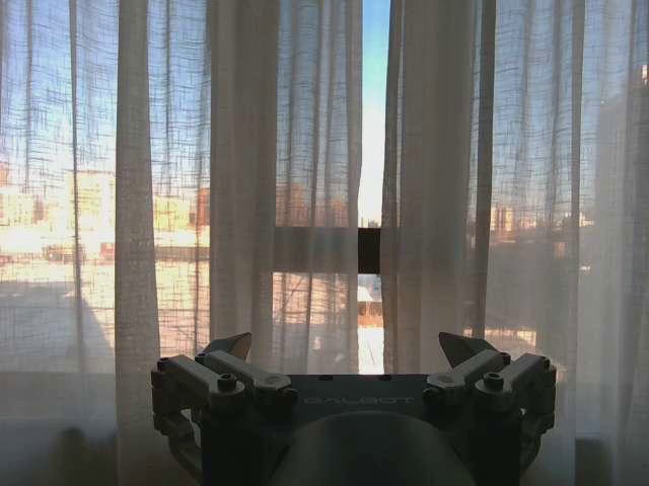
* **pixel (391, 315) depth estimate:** 3.17 m.
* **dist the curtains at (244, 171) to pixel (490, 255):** 2.05 m.
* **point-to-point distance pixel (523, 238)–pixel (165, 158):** 2.91 m.
